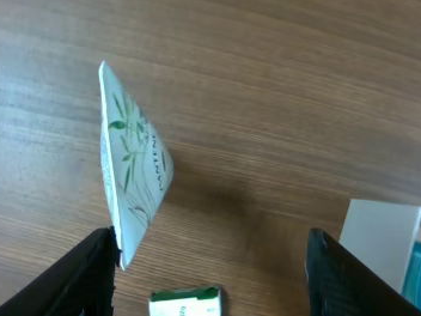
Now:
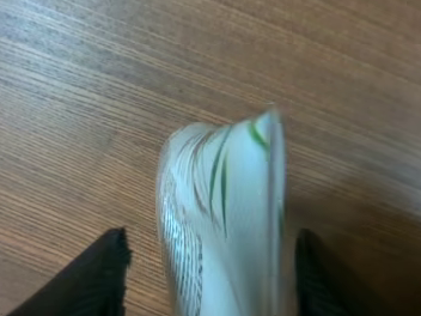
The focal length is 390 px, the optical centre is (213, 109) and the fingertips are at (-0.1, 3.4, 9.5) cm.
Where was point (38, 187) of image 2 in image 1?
[29, 209]
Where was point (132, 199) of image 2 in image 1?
[100, 207]
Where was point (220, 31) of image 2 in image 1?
[148, 80]
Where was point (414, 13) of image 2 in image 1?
[280, 48]
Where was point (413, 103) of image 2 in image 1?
[290, 108]
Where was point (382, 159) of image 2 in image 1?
[276, 150]
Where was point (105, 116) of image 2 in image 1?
[74, 150]
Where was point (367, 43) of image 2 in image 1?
[251, 72]
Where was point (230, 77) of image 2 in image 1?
[161, 110]
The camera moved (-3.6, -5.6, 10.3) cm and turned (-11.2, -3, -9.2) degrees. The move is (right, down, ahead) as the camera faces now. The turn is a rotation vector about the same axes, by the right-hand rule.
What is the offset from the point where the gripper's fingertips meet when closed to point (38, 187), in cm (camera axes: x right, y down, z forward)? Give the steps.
In image 1: (29, 209)
Lens distortion: small
With the camera's turn undone = (29, 209) rotated by (11.2, 3, 9.2) degrees = (50, 102)
Shift in y = 102 - 187 = -85 px
Pixels from centre = 102 - 109 = -7 px
Depth = (focal length * move down - pixels from centre * move ahead) / shift = (390 * (-5.6) - (-7) * 10.3) / (-85) = (-2184 - (-72.1)) / (-85) = -2111.9 / (-85) = 24.8 cm
Right of the camera = (x - centre x) * depth / focal length = (38 - 213) * 24.8 / 390 = -11.1 cm
Down from the camera = (y - centre y) * depth / focal length = (187 - 109) * 24.8 / 390 = 5.0 cm
From the fingertips = (right, down, depth) - fingertips = (-11.1, 5.0, 24.8) - (-0.1, 3.4, 9.5) = (-11.0, 1.6, 15.3) cm
Between the fingers? no
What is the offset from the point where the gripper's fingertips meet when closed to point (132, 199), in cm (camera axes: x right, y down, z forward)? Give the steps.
In image 1: (100, 207)
Lens distortion: small
With the camera's turn undone = (100, 207) rotated by (11.2, 3, 9.2) degrees = (117, 112)
Shift in y = 112 - 199 = -87 px
Pixels from centre = 112 - 109 = 3 px
Depth = (focal length * move down - pixels from centre * move ahead) / shift = (390 * (-5.6) - 3 * 10.3) / (-87) = (-2184 - 30.9) / (-87) = -2214.9 / (-87) = 25.5 cm
Right of the camera = (x - centre x) * depth / focal length = (132 - 213) * 25.5 / 390 = -5.3 cm
Down from the camera = (y - centre y) * depth / focal length = (199 - 109) * 25.5 / 390 = 5.9 cm
From the fingertips = (right, down, depth) - fingertips = (-5.3, 5.9, 25.5) - (-0.1, 3.4, 9.5) = (-5.2, 2.5, 16.0) cm
Between the fingers? no
